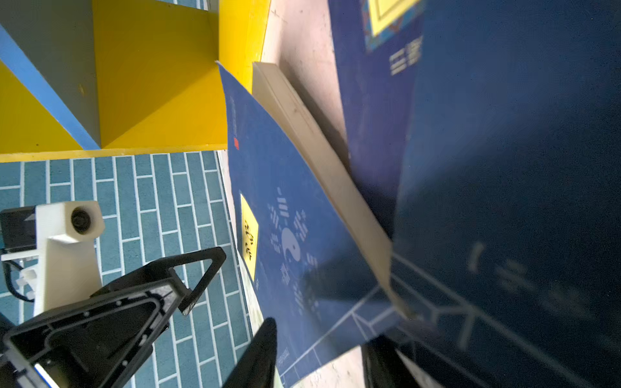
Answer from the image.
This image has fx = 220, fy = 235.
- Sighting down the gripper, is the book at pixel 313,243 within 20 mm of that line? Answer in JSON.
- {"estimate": false}
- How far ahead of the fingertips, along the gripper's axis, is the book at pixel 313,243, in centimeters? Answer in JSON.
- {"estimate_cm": 1.3}
